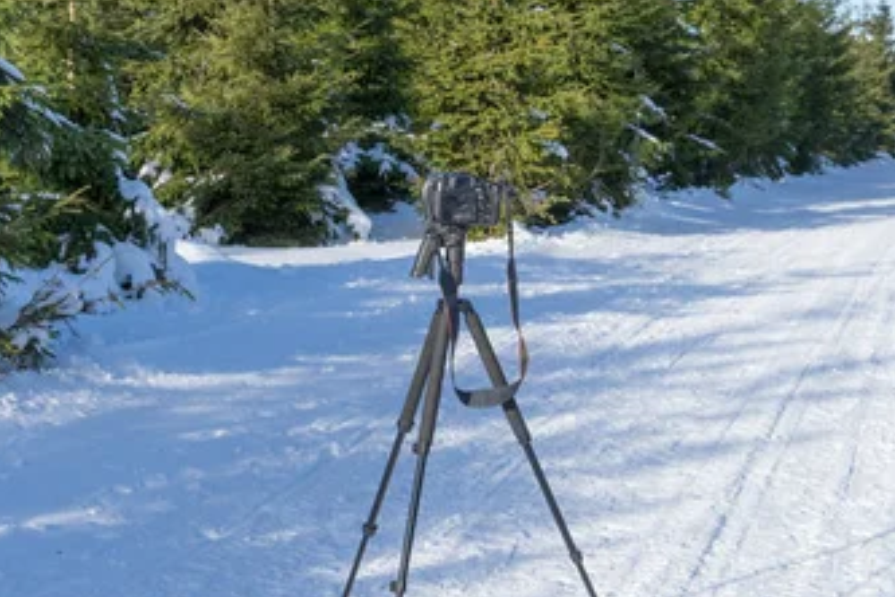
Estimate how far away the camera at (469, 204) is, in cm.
346.9
